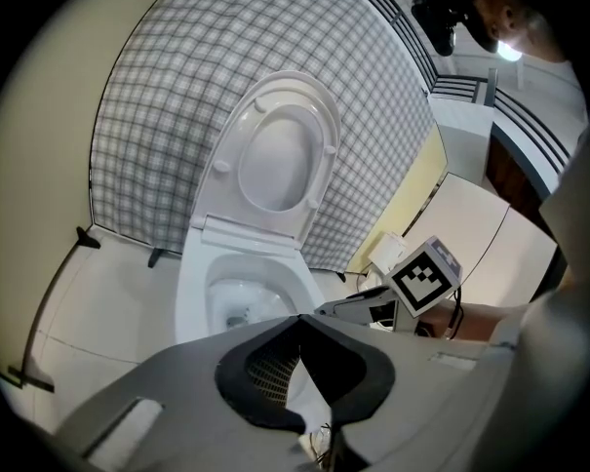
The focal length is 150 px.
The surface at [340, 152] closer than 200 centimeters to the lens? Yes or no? yes
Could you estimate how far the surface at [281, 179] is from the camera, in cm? 47.1
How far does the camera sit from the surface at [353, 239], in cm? 121.6
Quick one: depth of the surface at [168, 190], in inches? 20.6
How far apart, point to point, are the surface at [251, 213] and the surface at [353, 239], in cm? 102.0
